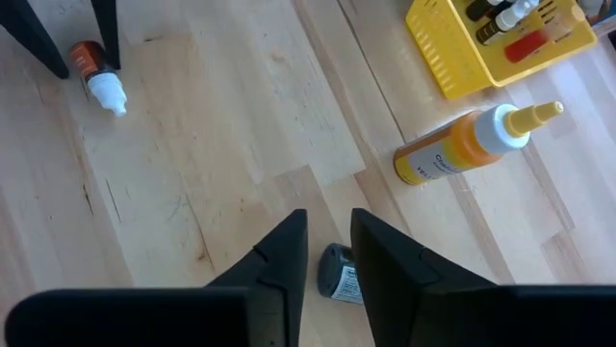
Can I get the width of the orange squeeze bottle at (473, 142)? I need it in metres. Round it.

0.03 metres.

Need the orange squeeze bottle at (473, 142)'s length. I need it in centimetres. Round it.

12 centimetres.

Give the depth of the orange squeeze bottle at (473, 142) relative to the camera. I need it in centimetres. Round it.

18 centimetres.

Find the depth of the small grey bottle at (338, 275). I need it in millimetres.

189 millimetres.

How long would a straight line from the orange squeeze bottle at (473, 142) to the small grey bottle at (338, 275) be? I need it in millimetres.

112 millimetres.

